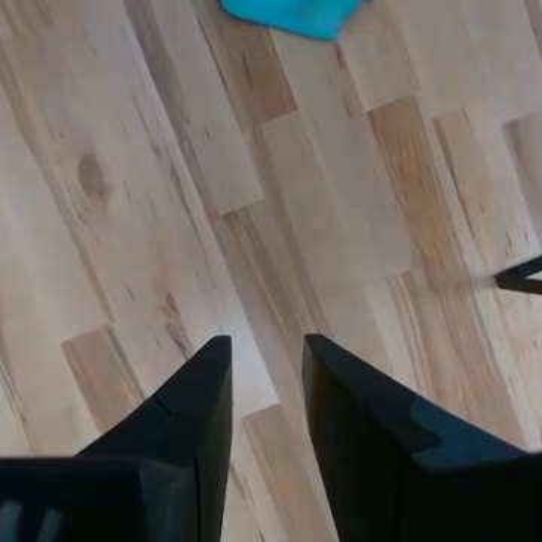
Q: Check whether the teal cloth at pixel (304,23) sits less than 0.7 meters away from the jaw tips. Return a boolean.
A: true
